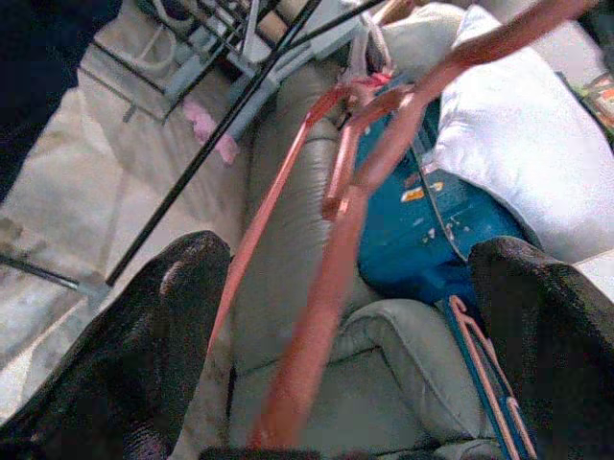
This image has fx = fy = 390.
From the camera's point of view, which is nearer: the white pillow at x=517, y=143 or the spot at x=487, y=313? The spot at x=487, y=313 is closer.
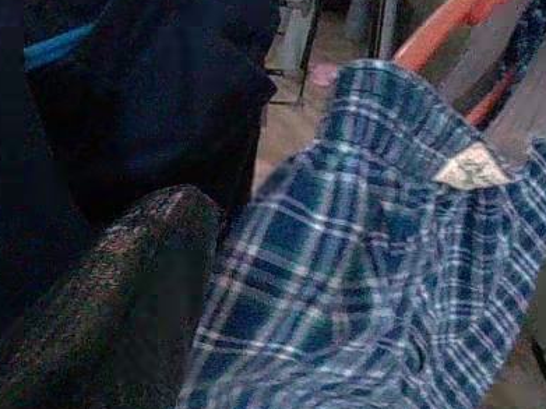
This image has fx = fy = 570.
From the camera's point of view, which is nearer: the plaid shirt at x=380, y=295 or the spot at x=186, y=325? The spot at x=186, y=325 is closer.
